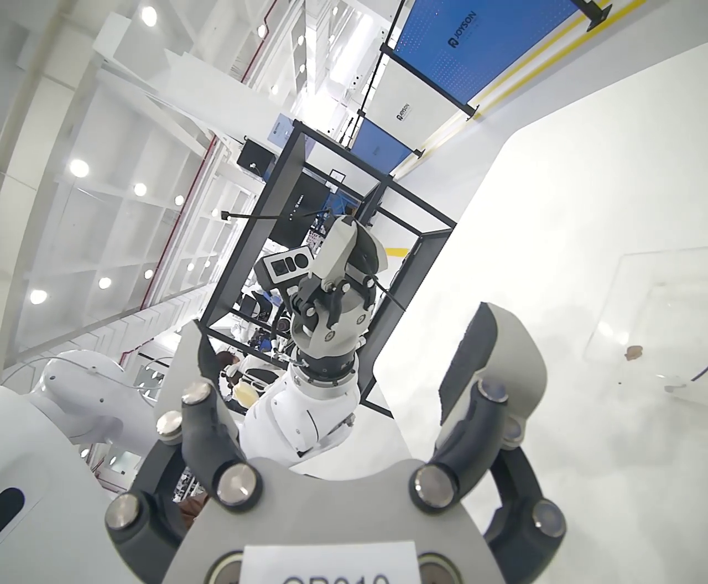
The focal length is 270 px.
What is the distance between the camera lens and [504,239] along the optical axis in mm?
419

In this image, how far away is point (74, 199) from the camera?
2.934m

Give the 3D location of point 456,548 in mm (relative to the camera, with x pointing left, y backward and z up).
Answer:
(-21, -50, -50)

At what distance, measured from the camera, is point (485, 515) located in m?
0.242

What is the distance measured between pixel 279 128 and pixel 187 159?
170.3 cm

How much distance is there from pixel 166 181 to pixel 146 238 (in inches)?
39.26

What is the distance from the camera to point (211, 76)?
338.6 cm

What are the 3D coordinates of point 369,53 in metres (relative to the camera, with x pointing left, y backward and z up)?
(-0.392, -4.421, 4.141)

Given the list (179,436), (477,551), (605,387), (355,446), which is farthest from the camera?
(355,446)

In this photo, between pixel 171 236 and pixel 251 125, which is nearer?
pixel 251 125

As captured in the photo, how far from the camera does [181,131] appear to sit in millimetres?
3950

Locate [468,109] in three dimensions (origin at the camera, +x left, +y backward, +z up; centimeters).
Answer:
(-133.6, -283.0, 200.3)

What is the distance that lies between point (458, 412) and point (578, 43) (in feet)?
9.501

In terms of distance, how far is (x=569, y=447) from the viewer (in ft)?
0.692

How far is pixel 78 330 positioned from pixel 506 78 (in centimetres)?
628.4

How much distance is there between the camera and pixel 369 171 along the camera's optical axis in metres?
0.950

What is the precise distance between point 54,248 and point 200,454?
14.721ft

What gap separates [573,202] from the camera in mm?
330

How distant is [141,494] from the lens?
2.40 inches

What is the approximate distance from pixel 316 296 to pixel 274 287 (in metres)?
0.096

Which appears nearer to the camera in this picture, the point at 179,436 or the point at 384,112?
the point at 179,436

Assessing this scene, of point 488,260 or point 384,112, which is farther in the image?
point 384,112

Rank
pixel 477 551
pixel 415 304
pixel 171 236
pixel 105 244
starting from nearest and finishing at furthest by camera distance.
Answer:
1. pixel 477 551
2. pixel 415 304
3. pixel 105 244
4. pixel 171 236
